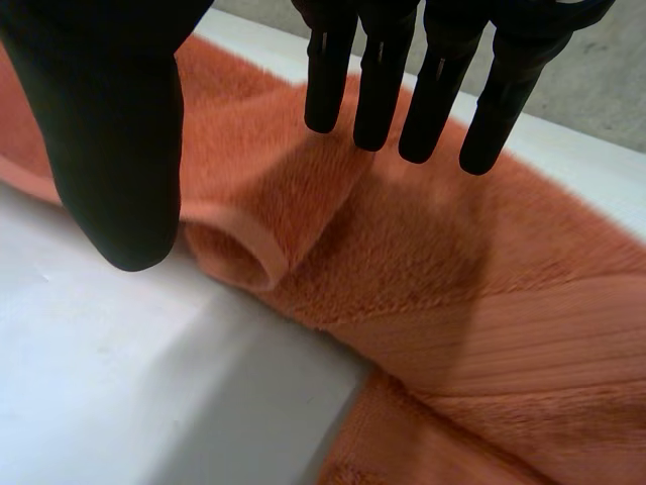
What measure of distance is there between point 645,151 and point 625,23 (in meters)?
0.18

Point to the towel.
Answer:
[453,273]

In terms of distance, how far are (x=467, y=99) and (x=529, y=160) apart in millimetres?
215

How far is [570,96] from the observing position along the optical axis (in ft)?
1.92

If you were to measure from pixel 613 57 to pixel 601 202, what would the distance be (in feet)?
1.00

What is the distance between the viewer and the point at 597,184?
42.0cm

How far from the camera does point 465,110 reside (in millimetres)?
544

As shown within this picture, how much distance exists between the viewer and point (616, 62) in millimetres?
547

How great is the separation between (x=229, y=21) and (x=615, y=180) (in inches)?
24.08

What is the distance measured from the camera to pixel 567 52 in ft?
1.84

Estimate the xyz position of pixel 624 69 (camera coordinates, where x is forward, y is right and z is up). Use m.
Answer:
(0.547, 0.423, 0.236)

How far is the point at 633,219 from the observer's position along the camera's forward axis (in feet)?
1.19

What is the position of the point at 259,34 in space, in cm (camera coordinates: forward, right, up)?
(62.9, -9.5, 32.5)

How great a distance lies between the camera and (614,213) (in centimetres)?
36.3

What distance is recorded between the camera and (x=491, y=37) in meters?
0.58
